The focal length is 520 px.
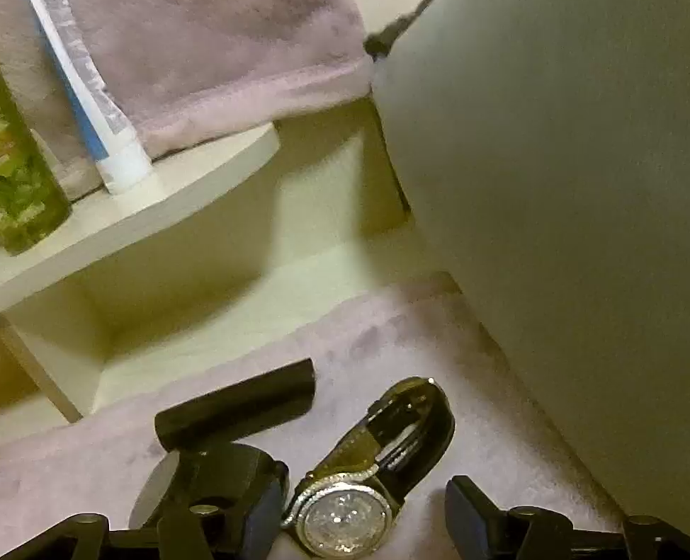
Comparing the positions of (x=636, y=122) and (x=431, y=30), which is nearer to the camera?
(x=636, y=122)

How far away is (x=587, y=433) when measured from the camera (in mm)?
152

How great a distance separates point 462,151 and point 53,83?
0.758 ft

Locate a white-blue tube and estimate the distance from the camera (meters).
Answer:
(87,83), 0.238 meters

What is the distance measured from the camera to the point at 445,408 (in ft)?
0.610

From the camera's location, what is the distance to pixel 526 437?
183 millimetres

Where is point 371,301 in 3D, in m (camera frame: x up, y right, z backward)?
(-0.011, 0.014, -0.276)

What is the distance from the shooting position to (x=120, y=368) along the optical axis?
0.319 meters

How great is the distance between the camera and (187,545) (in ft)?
0.243

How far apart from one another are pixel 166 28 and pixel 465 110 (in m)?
0.180

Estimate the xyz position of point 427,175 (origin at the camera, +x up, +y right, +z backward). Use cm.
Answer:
(4.6, 3.6, -22.8)

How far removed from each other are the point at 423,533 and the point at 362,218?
225 millimetres

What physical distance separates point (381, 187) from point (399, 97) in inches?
4.27

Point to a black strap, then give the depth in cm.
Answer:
(356,505), 15.9 cm

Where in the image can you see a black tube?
(236,406)

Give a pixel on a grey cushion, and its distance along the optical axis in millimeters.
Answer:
(682, 190), 95 millimeters

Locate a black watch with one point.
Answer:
[215, 473]

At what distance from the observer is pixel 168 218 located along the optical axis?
0.766 ft

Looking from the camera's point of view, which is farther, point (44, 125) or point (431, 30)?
point (44, 125)

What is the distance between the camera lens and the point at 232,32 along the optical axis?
265 mm

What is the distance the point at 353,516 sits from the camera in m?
0.160
